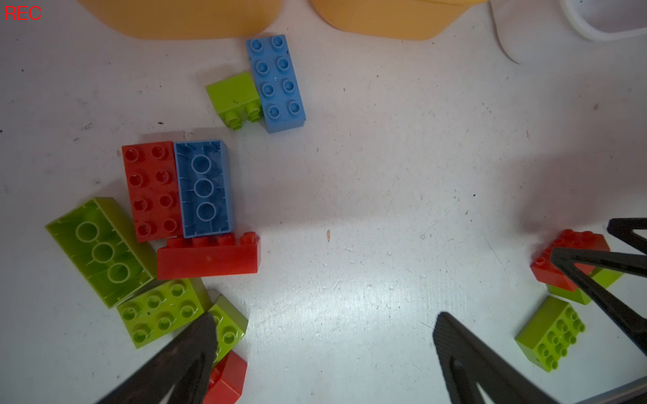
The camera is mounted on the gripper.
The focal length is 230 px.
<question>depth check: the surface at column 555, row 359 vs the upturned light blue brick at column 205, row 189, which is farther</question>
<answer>the surface at column 555, row 359</answer>
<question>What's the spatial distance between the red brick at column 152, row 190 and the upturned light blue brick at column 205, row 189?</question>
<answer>34 millimetres</answer>
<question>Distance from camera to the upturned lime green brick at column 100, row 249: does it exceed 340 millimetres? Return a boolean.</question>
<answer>false</answer>
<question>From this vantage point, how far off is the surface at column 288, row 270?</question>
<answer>197 millimetres</answer>
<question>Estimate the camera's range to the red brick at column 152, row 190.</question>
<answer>160 millimetres</answer>
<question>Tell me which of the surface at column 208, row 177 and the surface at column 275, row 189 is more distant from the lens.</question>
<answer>the surface at column 275, row 189</answer>
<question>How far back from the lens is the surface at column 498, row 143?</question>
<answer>242 millimetres</answer>
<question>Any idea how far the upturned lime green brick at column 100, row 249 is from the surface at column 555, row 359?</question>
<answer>411 millimetres</answer>
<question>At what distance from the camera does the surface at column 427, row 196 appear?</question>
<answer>225 millimetres</answer>
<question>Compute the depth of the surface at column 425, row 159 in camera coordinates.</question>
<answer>224 millimetres</answer>
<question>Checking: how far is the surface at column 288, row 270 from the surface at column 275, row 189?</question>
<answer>66 millimetres</answer>
